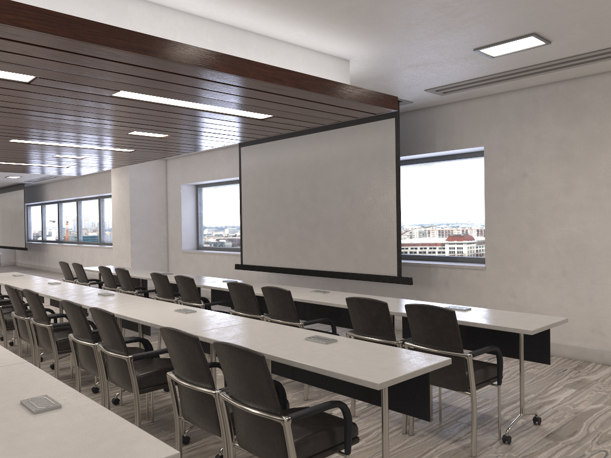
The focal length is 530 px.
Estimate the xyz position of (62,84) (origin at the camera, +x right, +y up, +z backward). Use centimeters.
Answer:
(-170, 101, -370)

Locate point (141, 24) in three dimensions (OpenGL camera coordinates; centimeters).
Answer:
(-106, 132, -341)

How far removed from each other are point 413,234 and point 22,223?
48.9 ft

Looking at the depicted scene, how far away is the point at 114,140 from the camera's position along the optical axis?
6147mm

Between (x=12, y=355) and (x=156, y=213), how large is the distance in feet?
29.5

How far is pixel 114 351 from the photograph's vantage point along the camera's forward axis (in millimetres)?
3461

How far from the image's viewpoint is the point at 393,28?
3.99 meters

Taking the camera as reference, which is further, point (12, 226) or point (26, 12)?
point (12, 226)

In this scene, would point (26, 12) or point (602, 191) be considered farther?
point (602, 191)

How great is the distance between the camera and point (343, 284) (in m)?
7.93

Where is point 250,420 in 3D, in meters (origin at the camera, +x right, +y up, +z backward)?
(-0.25, -0.87, -2.42)

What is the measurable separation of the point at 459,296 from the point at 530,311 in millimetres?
892

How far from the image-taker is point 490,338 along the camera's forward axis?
4.06 metres

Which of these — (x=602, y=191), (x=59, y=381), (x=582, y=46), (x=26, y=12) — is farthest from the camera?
(x=602, y=191)

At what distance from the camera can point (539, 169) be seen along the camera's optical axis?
578 cm

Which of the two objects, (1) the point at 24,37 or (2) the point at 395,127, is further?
(2) the point at 395,127

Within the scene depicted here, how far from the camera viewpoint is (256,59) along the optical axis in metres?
4.05

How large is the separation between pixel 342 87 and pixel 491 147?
2702mm

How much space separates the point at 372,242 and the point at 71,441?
5286mm

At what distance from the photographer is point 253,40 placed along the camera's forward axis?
4.03 m

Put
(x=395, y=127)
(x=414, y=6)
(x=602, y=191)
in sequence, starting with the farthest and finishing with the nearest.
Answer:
(x=395, y=127)
(x=602, y=191)
(x=414, y=6)

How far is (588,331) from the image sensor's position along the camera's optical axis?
17.9ft

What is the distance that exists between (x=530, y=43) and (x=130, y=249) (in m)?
9.04
